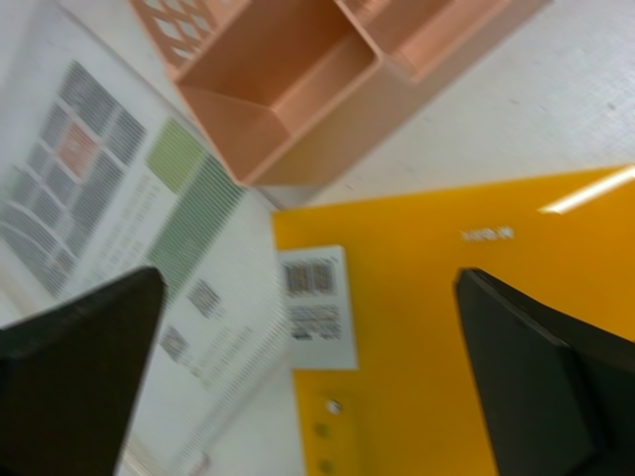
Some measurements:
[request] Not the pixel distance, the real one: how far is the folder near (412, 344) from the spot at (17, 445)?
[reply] approximately 0.208m
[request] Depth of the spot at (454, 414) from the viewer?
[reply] approximately 0.264m
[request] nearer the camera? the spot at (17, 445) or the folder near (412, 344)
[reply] the spot at (17, 445)
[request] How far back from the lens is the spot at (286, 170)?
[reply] approximately 0.225m
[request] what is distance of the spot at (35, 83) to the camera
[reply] approximately 0.388m
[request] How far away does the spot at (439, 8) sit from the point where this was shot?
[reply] approximately 0.240m
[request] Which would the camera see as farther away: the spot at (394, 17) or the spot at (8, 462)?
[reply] the spot at (394, 17)
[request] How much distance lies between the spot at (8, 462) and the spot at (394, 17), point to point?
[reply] approximately 0.216m
